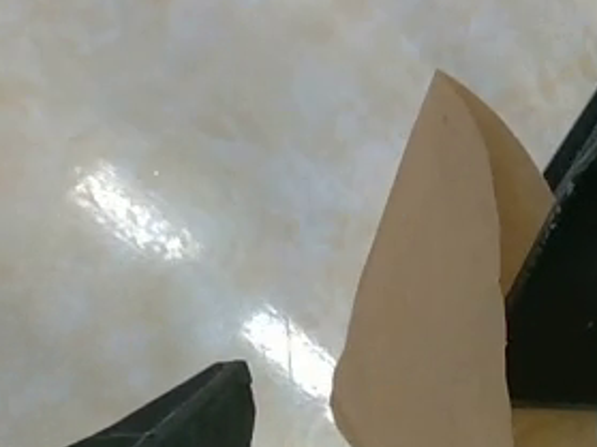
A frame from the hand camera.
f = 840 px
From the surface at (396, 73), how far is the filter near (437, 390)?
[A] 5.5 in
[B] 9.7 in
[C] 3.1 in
[B]
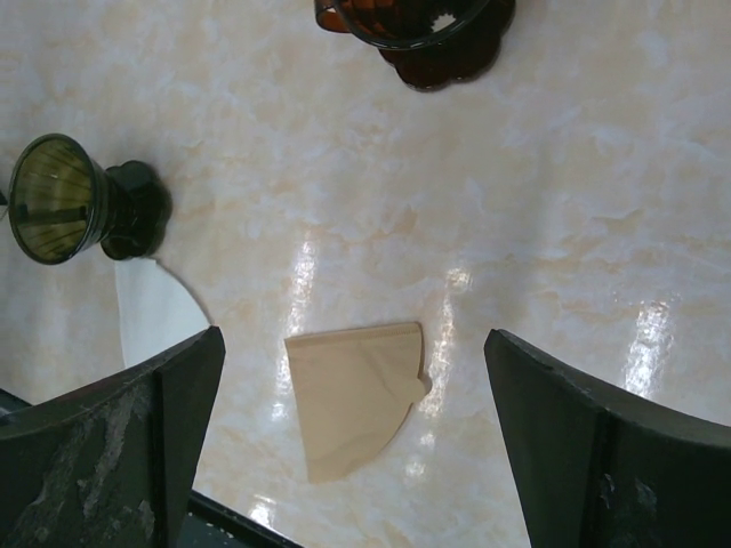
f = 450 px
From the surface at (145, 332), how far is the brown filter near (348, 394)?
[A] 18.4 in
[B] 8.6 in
[B]
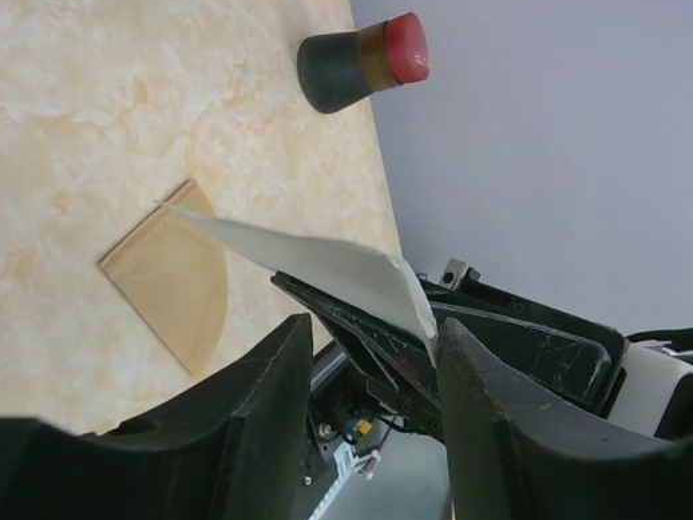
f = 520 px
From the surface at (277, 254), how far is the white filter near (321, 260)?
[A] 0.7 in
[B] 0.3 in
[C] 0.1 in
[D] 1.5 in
[A]
